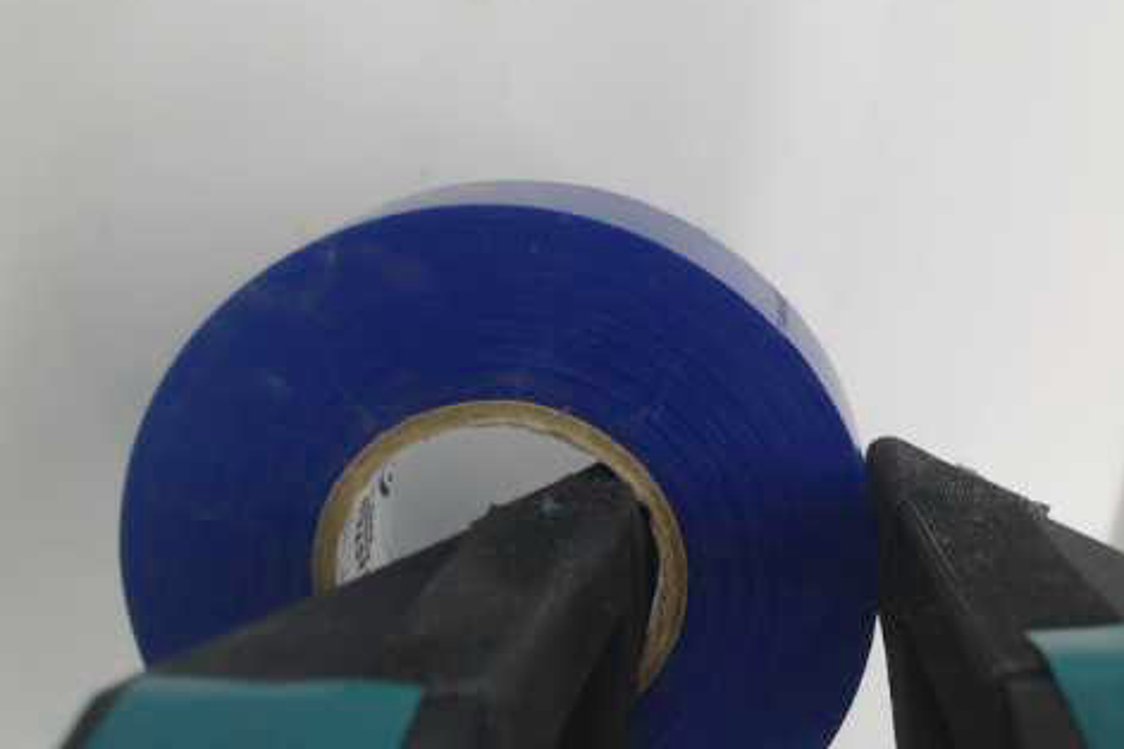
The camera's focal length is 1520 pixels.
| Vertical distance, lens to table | 0.19 m |
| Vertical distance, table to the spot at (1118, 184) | 0.00 m |
